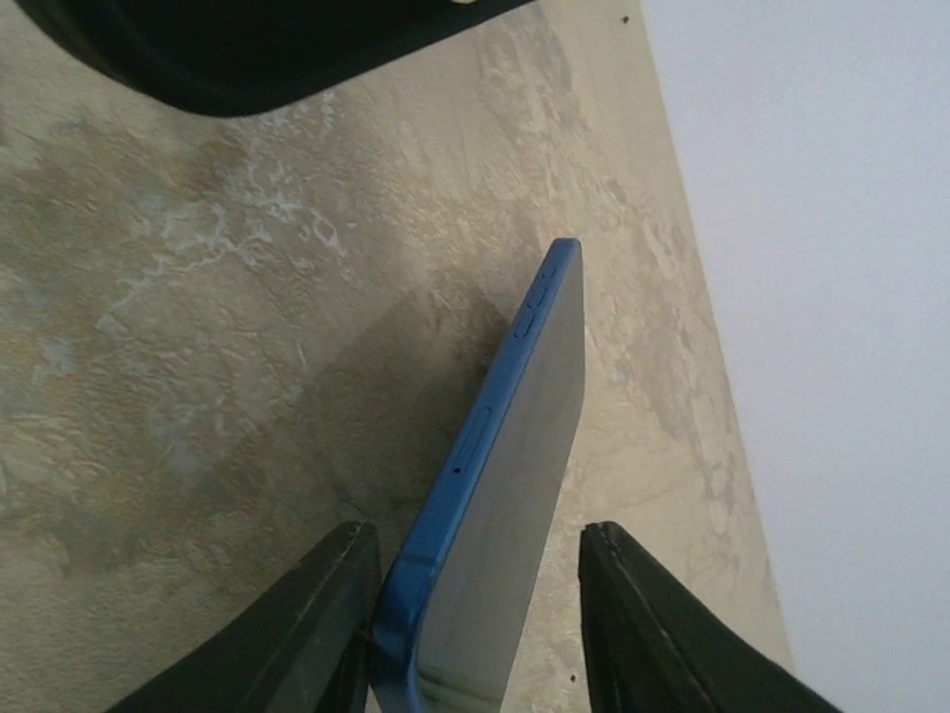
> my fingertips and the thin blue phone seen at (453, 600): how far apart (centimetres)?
1.0 centimetres
